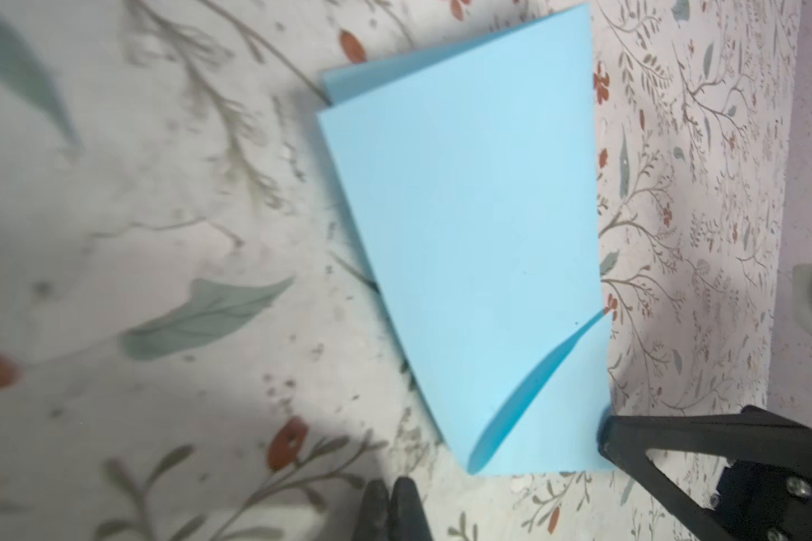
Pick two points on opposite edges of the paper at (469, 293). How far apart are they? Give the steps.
Actual span ≈ 12.0 cm
Endpoints: (453, 44), (482, 473)
Span in pixels = √((482 - 453)² + (473 - 44)²) = 430 px
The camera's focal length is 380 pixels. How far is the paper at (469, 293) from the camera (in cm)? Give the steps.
Distance from the camera = focal length · actual span / span in pixels = 380 · 12.0 / 430 = 10.6 cm
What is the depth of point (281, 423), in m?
0.08
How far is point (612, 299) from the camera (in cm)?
18.3
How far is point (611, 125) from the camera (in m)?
0.17
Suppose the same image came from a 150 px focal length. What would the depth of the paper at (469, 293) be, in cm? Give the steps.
Distance from the camera = focal length · actual span / span in pixels = 150 · 12.0 / 430 = 4.2 cm
